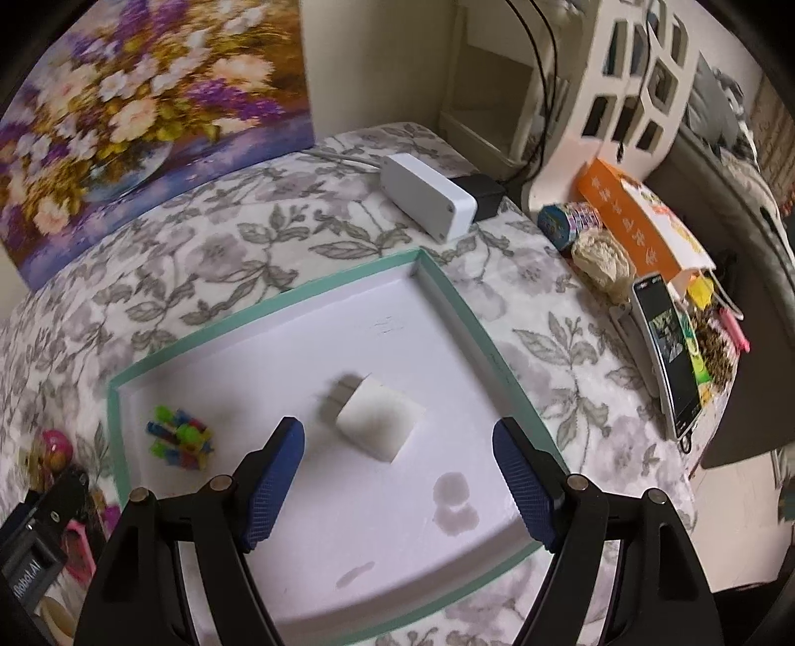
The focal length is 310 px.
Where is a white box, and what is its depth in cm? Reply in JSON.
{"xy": [427, 194], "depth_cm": 26.2}
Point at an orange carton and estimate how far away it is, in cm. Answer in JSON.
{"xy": [640, 224], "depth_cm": 25.5}
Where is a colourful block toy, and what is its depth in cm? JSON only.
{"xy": [180, 437], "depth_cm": 14.4}
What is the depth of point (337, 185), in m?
0.316
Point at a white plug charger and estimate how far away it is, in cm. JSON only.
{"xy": [379, 423], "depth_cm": 17.3}
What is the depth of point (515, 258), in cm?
28.3
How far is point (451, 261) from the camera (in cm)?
27.4
